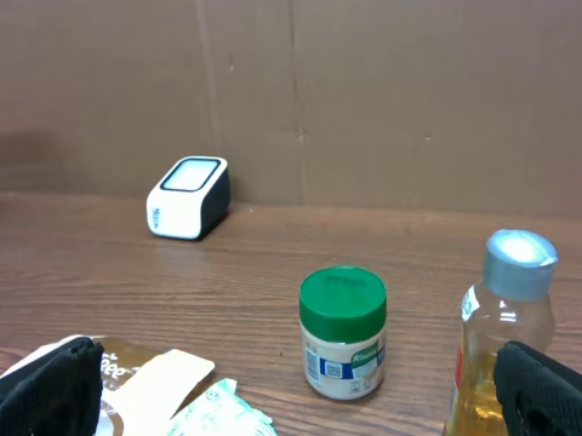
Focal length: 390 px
how much further does the gripper need to advance to be level with the bottle at x=507, y=304 Answer: 8.3 cm
would 30 cm of forward travel leave the gripper short of the teal packet
Answer yes or no. Answer: no
Is my end effector aligned on the bottle at x=507, y=304 inside 5 cm? Answer yes or no. Answer: no
Where do I need to move, side to side and up and down, to be pointing at the teal packet? Answer: left by 6.2 cm, then down by 16.5 cm
